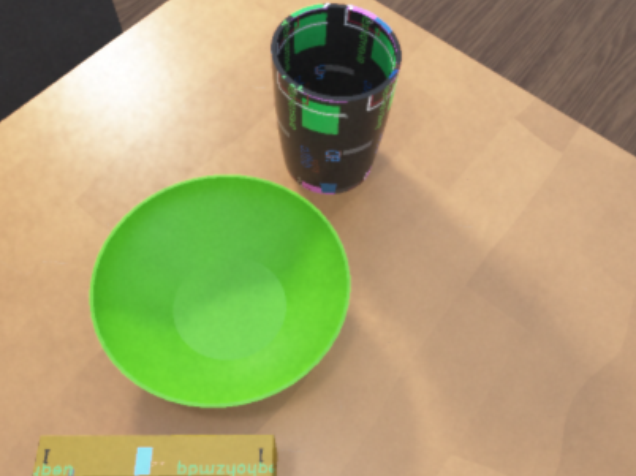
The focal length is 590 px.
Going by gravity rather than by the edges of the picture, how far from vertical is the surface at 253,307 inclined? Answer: 90 degrees
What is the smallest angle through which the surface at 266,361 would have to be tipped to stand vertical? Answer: 52 degrees
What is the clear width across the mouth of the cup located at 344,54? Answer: 6.2 cm
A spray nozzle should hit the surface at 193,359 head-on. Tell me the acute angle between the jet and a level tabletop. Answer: 55 degrees
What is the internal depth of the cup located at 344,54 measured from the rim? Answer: 8.7 cm
